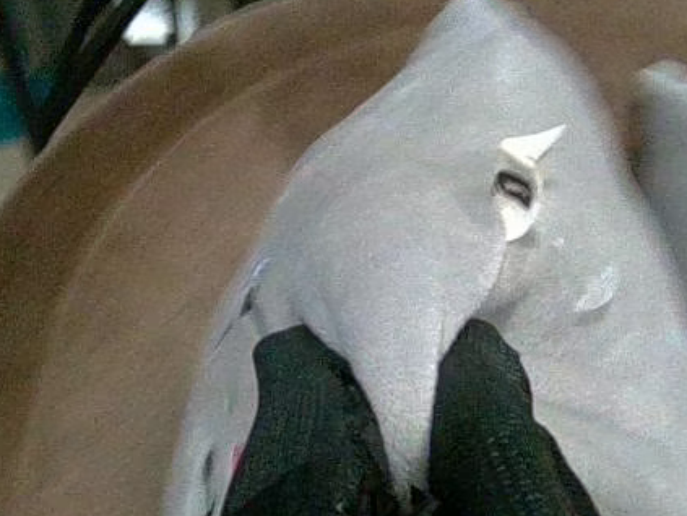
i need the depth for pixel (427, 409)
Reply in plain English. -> The camera is 6.9 centimetres from pixel (427, 409).
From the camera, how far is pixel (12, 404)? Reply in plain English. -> It's roughly 35.2 centimetres from the lens.
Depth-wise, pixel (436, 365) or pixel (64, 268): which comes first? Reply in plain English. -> Pixel (436, 365) is the nearer one.
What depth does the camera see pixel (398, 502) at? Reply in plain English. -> Pixel (398, 502) sits about 6.4 centimetres away.
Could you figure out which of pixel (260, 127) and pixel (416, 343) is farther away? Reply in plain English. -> The more distant is pixel (260, 127).
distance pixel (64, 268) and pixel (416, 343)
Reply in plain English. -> It comes to 35.6 centimetres.
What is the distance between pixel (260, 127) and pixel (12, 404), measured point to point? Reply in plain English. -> Roughly 22.6 centimetres in a straight line.
